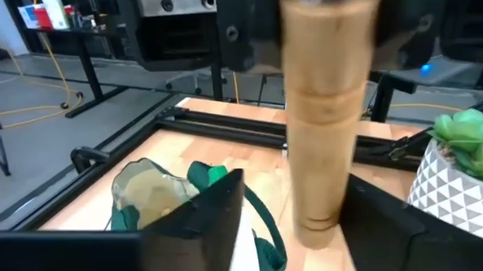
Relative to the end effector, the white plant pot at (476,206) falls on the right.
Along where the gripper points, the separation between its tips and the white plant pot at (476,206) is 6.0 inches.
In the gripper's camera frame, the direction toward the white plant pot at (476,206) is down.
